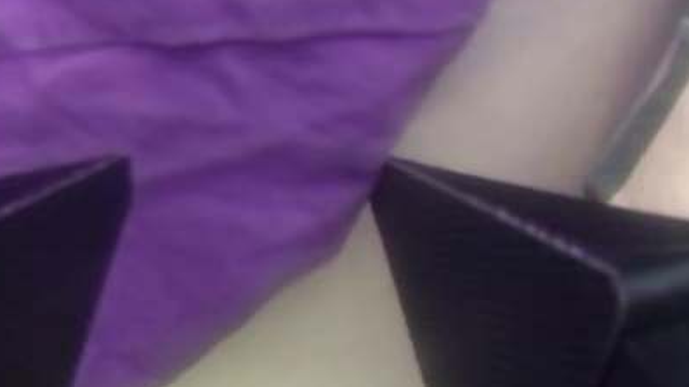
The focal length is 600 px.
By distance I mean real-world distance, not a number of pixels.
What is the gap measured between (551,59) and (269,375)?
0.117 metres

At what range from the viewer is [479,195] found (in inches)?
3.08

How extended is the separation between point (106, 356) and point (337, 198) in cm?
7.2

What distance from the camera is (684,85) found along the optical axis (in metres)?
0.079

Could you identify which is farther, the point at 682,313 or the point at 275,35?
the point at 275,35

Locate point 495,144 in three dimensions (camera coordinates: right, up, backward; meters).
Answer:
(0.032, 0.009, -0.123)

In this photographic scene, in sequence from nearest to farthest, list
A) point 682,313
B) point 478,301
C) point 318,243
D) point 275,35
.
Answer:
point 682,313, point 478,301, point 275,35, point 318,243

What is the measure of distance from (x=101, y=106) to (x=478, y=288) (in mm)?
73

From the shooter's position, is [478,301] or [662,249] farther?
[478,301]

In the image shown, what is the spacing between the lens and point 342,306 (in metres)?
0.152

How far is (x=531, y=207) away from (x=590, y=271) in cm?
1.9

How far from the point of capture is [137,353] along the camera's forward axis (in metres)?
0.134

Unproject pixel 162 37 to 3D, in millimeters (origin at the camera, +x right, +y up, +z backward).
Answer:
(-32, 27, -99)

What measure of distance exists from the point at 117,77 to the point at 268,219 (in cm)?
3.9

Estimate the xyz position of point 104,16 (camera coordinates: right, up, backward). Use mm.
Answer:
(-44, 31, -99)

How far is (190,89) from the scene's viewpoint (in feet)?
0.334

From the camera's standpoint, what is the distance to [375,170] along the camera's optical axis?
109mm

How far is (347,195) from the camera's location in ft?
0.363

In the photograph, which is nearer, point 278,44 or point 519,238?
point 519,238

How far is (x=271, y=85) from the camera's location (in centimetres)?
10.1

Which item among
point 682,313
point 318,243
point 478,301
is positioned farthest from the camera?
point 318,243

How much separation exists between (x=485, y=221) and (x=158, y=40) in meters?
0.064

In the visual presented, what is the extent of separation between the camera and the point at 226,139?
0.103 meters
